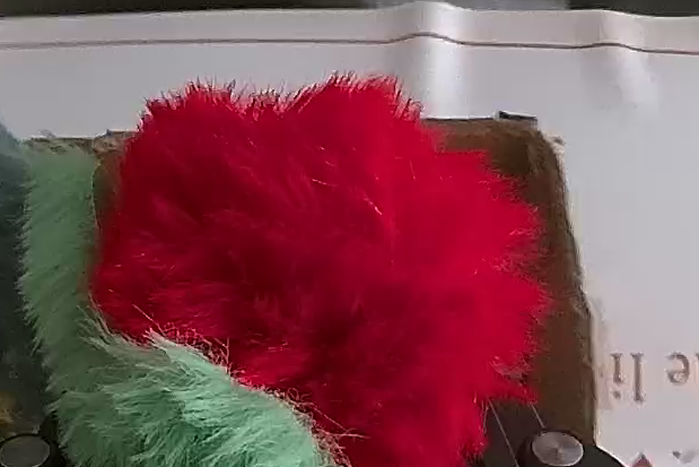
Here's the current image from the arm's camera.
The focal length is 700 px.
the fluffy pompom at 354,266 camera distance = 7.4 cm
